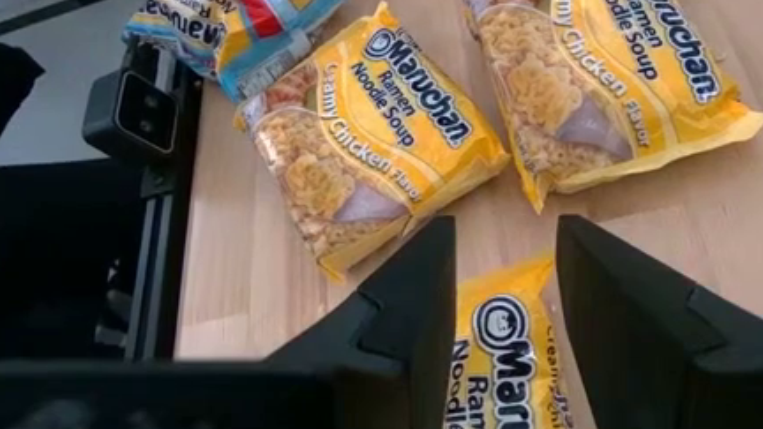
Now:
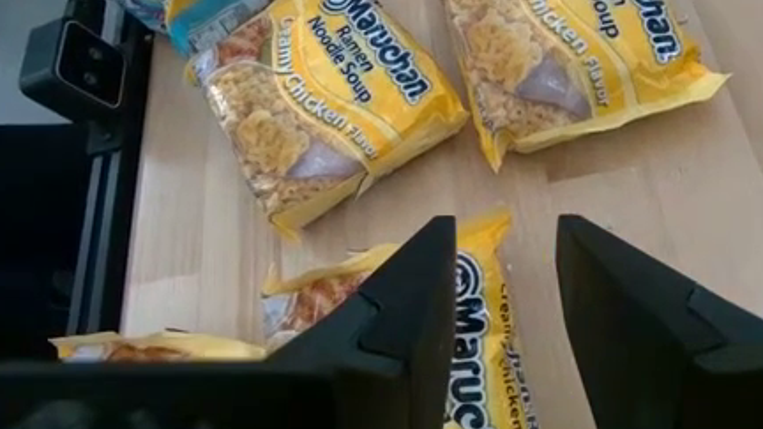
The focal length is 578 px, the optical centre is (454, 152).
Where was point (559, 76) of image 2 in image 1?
[598, 118]
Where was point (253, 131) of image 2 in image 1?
[300, 175]
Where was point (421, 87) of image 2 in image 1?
[462, 130]
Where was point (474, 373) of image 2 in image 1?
[522, 417]
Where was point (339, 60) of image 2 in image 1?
[382, 105]
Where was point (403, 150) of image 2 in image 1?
[446, 193]
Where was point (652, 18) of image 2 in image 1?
[690, 59]
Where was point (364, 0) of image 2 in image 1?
[405, 46]
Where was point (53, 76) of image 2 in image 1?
[113, 125]
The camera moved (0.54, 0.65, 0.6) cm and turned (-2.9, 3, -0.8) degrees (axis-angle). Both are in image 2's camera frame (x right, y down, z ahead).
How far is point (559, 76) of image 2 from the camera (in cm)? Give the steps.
In image 1: (598, 118)
Lens distortion: small
With the camera's turn undone = (598, 118) rotated by (2.9, -3, 0.8) degrees = (567, 91)
Parallax in y = 91 - 76 = 15 px
Pixels from centre = 91 - 152 = -61 px
Depth = (focal length × move down - pixels from centre × move ahead) / parallax = (578 × 0.65 - (-61) × 0.6) / 15 = (375.7 - (-36.6)) / 15 = 412.3 / 15 = 27.5 cm
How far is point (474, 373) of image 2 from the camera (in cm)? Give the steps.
In image 1: (522, 417)
Lens distortion: small
With the camera's turn undone = (522, 417) rotated by (2.9, -3, 0.8) degrees = (487, 382)
Parallax in x = 487 - 474 = 13 px
Pixels from centre = 487 - 454 = 33 px
Depth = (focal length × move right - pixels from centre × move ahead) / parallax = (578 × 0.54 - 33 × 0.6) / 13 = (312.12 - 19.8) / 13 = 292.32 / 13 = 22.5 cm
